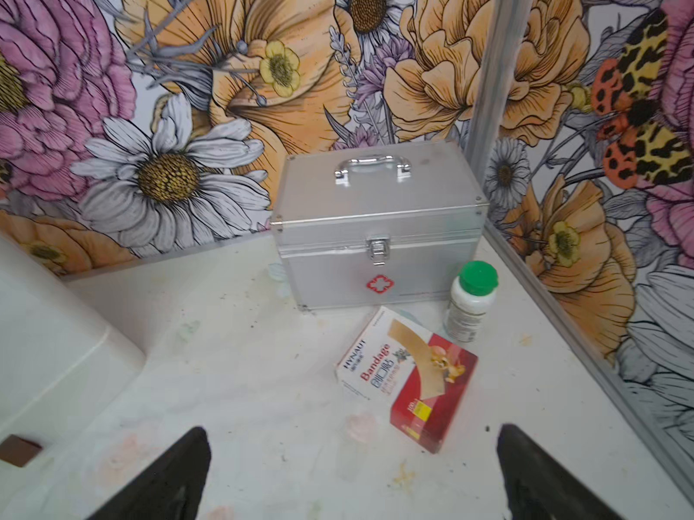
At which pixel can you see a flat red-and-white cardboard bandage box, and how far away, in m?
(410,378), 0.322 m

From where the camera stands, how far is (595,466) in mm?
289

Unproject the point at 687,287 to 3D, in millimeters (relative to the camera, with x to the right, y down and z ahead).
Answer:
(356, 26, 297)

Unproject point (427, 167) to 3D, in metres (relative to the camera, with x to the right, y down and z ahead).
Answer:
(0.105, -0.113, 0.385)

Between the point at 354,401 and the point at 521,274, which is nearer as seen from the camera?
the point at 354,401

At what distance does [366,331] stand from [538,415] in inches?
8.50

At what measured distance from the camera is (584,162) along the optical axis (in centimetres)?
39.1

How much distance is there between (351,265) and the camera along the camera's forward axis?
387 mm

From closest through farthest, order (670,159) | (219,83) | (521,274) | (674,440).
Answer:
(670,159) < (674,440) < (219,83) < (521,274)

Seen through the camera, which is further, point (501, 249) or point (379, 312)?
point (501, 249)

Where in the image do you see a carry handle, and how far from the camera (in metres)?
[374, 161], 0.397 metres

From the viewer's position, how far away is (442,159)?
395mm

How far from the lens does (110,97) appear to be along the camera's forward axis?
0.430 metres

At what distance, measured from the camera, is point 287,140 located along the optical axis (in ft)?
1.684

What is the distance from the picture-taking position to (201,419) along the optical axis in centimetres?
35.4

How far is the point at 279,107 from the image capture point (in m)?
0.480

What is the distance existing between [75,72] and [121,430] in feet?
1.447

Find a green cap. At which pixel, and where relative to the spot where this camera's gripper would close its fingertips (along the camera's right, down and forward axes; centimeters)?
(479, 277), offset (14.8, -3.5, 23.4)

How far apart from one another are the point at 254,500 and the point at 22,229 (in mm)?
589

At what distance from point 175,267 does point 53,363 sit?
23.9 centimetres
